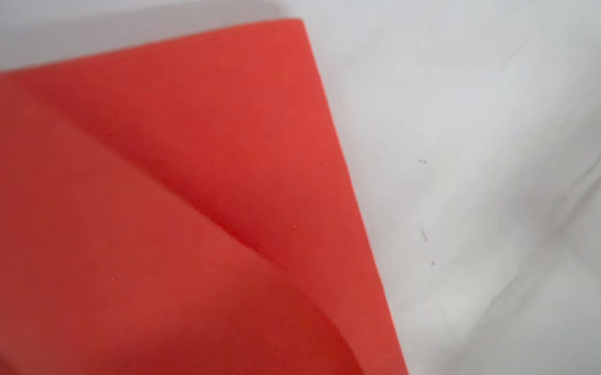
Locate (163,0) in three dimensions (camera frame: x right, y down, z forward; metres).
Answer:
(-0.024, -0.031, 0.091)

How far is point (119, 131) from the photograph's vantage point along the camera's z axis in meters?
0.090

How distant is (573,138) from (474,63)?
0.105 ft

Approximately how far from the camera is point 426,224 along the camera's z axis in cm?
9.6

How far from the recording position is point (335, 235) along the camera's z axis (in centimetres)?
9.4

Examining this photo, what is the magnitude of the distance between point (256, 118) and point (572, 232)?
8.1 cm

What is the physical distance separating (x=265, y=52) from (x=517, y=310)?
0.263 ft

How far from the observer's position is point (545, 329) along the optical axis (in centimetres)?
10.0

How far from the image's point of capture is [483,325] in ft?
0.322

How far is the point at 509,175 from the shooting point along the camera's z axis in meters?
0.098

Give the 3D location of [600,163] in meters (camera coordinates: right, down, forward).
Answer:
(0.077, -0.006, 0.101)

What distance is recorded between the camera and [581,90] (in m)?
0.101

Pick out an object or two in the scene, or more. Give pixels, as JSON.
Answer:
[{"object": "sheet", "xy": [73, 298]}]

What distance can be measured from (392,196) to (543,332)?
0.053 meters

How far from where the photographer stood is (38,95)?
0.089 metres
